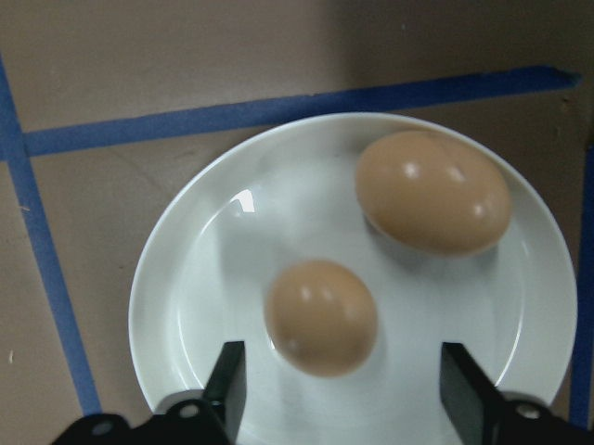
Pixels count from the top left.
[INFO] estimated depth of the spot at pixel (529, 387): 19.5 centimeters
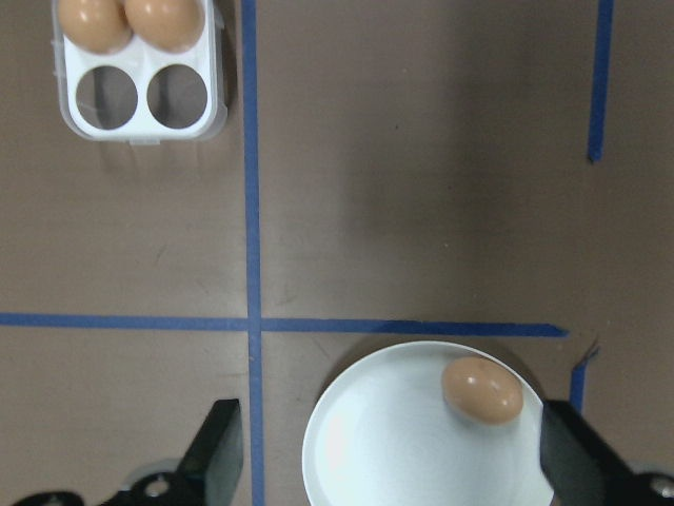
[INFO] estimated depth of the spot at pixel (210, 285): 36.7 centimeters
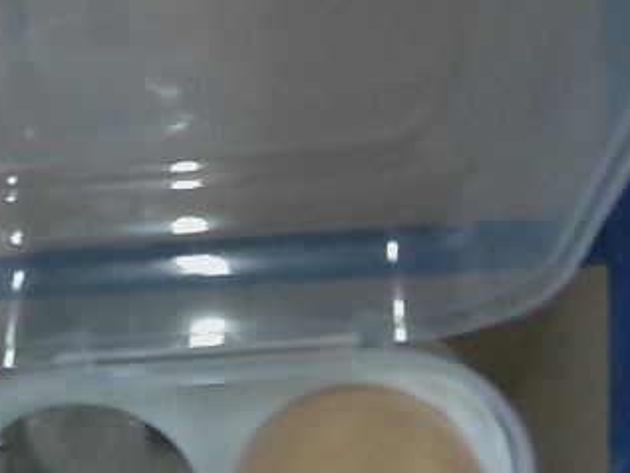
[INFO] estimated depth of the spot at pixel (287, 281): 18.1 centimeters
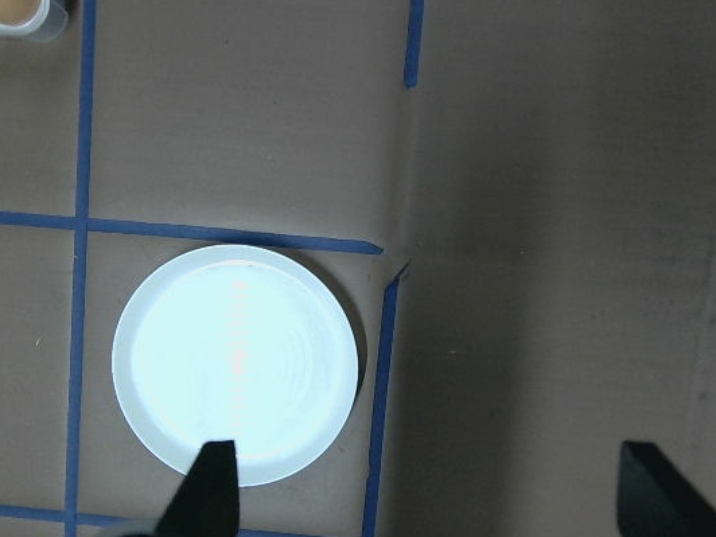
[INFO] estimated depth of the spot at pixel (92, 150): 46.8 centimeters
